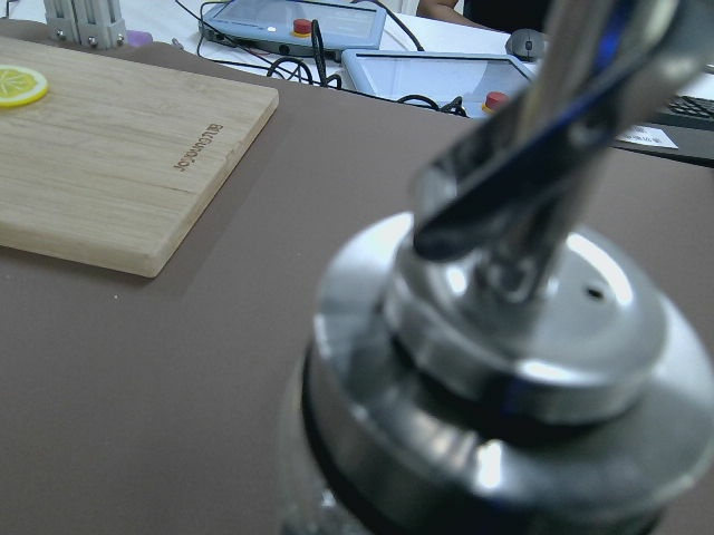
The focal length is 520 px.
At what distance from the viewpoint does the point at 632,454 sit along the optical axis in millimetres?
110

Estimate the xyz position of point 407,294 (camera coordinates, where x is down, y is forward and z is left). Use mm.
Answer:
(7, 118, -11)

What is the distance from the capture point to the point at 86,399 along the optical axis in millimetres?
227

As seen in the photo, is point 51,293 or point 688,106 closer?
point 51,293

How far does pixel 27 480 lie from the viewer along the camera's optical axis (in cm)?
19.8

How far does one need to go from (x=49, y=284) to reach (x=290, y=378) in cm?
14.2

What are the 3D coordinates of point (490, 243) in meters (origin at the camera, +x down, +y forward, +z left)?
(-0.005, 0.108, -0.028)

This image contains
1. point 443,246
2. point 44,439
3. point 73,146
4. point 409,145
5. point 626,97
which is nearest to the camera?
point 626,97

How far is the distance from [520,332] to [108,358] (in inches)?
8.07

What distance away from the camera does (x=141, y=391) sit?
234mm

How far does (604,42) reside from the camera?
0.086 metres

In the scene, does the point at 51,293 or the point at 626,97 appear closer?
the point at 626,97

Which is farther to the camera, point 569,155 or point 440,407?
point 440,407

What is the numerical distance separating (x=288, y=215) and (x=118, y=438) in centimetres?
17.7

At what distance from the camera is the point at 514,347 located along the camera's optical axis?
0.358 ft

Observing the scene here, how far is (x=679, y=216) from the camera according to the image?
40.7cm

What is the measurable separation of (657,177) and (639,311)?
0.390 m

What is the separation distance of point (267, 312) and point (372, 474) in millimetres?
173

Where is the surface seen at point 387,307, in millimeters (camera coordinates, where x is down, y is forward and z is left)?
(10, 124, -7)

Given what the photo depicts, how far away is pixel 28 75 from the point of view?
0.400 m

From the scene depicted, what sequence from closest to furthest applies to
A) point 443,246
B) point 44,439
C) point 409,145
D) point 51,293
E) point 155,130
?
point 443,246 < point 44,439 < point 51,293 < point 155,130 < point 409,145

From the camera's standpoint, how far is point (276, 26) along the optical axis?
2.769 feet

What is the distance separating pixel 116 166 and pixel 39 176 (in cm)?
4.4
